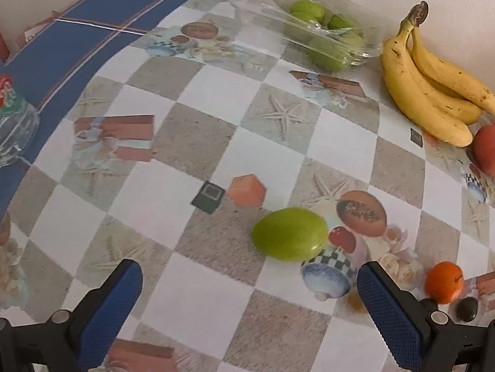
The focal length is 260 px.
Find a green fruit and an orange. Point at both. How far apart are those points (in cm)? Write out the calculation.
Green fruit: at (290, 233), depth ≈ 16.8 cm
Orange: at (443, 279), depth ≈ 16.7 cm
Difference in the image plane ≈ 15.1 cm
Depth difference = 16.8 - 16.7 = 0.1 cm
Distance = √(difference in the image plane² + depth difference²) = √(15.1² + 0.1²) = 15.1 cm
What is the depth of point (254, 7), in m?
0.251
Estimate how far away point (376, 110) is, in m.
0.267
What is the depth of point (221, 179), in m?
0.216
